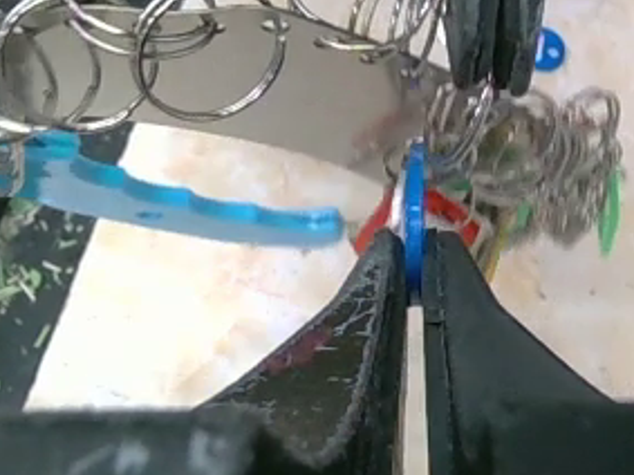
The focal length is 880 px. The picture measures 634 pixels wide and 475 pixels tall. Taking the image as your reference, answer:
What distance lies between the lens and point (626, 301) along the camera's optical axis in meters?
0.372

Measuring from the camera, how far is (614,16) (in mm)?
411

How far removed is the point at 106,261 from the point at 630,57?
0.256 m

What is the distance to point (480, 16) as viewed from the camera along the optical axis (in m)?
0.135

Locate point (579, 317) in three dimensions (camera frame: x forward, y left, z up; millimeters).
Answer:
(370, -112, -34)

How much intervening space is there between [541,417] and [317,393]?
51 millimetres

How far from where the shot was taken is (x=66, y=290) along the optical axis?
1.255 feet

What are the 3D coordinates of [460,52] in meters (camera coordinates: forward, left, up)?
(0.139, -0.023, 0.030)

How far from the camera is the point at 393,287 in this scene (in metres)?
0.123

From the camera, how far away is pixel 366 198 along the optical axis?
38.3cm

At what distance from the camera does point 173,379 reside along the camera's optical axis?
36.1 cm

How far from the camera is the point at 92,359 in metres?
0.362

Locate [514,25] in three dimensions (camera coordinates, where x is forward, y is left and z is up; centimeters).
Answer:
(13.6, -3.2, 3.4)

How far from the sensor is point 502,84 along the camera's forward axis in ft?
0.467
